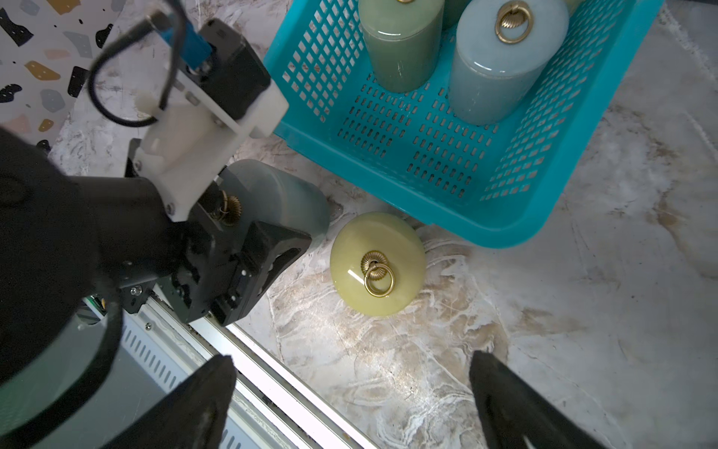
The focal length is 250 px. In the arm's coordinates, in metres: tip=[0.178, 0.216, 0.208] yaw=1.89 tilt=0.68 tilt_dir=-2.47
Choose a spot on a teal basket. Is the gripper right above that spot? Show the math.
Teal basket: at (479, 181)
Where the gripper would land: (392, 315)
Offset right in the image ≈ 0.087 m
Offset up in the image ≈ 0.121 m
Image right, in the arm's axes = (cos(yaw), sin(yaw)) = (cos(1.89), sin(1.89)) = (-0.314, 0.949)
Image up, in the arm's axes = (-sin(yaw), cos(yaw)) = (-0.949, -0.314)
Move = offset right · image right + offset up · image up = 0.087 · (-0.314, 0.949) + 0.121 · (-0.949, -0.314) = (-0.142, 0.045) m
Goal = tip + move = (0.178, 0.216) + (-0.142, 0.045) = (0.036, 0.261) m
Distance to move = √((-0.142)² + 0.045²) = 0.149 m
Lined up (within 0.02 m)? 0.149 ≥ 0.02, so no
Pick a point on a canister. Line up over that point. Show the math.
Canister: at (509, 34)
Where the gripper would land: (392, 315)
Offset right in the image ≈ 0.096 m
Offset up in the image ≈ 0.198 m
Image right, in the arm's axes = (cos(yaw), sin(yaw)) = (cos(1.89), sin(1.89)) = (-0.314, 0.949)
Image up, in the arm's axes = (-sin(yaw), cos(yaw)) = (-0.949, -0.314)
Move = offset right · image right + offset up · image up = 0.096 · (-0.314, 0.949) + 0.198 · (-0.949, -0.314) = (-0.218, 0.029) m
Goal = tip + move = (0.178, 0.216) + (-0.218, 0.029) = (-0.040, 0.245) m
Distance to move = √((-0.218)² + 0.029²) = 0.220 m
Lined up already (within 0.02 m)? 0.220 ≥ 0.02, so no
